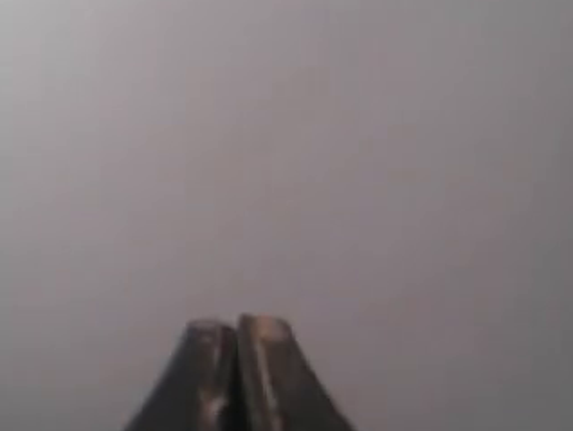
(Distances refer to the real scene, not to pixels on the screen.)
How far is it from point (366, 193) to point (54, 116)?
151 millimetres

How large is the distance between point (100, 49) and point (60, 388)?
0.518ft

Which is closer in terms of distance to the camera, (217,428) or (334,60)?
(217,428)

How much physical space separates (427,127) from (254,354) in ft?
1.086

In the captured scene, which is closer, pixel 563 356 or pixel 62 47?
pixel 62 47

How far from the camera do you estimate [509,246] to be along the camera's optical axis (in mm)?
430

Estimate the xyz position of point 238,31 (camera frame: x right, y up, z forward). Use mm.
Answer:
(-22, 87, 412)

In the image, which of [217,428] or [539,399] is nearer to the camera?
[217,428]

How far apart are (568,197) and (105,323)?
22.6 cm

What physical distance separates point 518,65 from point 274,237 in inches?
5.58

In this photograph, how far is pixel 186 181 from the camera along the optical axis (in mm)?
413

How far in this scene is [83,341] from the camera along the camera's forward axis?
16.25 inches

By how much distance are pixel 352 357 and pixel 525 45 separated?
16.9 cm

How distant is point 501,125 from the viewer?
427 mm

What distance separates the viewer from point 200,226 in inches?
16.32

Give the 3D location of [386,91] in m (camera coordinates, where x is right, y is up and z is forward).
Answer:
(0.047, 0.059, 0.420)

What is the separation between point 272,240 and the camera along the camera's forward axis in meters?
0.418

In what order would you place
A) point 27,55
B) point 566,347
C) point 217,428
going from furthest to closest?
point 566,347 > point 27,55 > point 217,428

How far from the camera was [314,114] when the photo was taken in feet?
1.369

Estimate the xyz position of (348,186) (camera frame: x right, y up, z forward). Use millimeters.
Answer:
(29, 14, 420)

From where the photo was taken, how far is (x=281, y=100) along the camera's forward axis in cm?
41.6

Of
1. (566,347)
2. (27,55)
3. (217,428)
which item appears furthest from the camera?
(566,347)

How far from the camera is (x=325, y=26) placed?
41.6 centimetres
